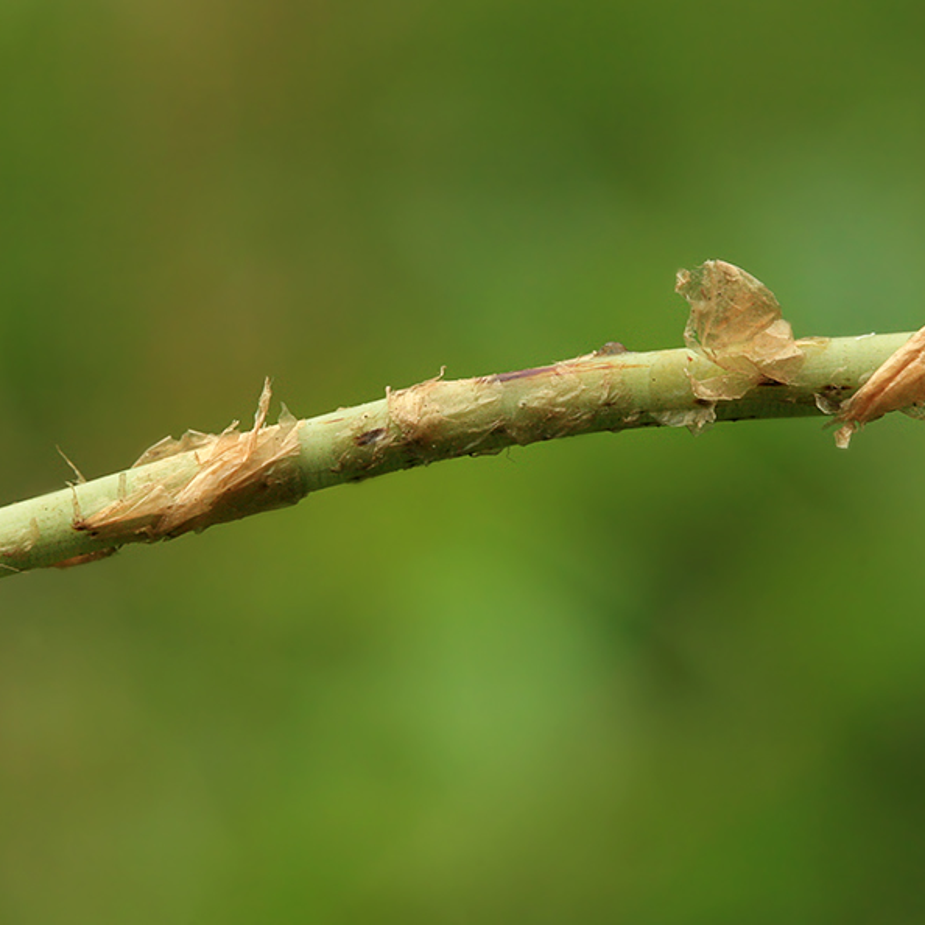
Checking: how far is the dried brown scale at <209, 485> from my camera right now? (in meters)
approx. 0.096 meters
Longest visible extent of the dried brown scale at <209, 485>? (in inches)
approx. 0.5 inches
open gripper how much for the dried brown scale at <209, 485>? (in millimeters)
approx. 4 millimeters
